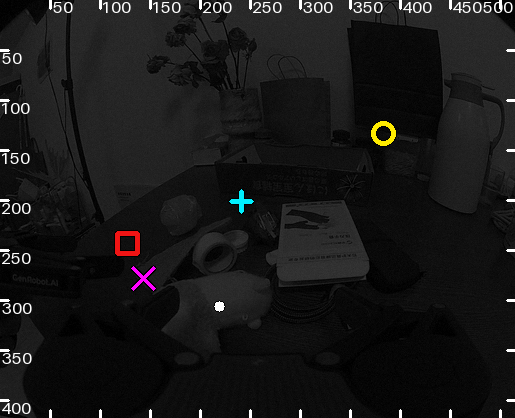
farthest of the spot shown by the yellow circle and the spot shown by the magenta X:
spot shown by the yellow circle
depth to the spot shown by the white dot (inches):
7.9
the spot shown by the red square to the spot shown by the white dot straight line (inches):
10.6
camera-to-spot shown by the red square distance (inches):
14.9
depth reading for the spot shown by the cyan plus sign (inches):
19.1
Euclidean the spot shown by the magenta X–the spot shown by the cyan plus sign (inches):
10.3
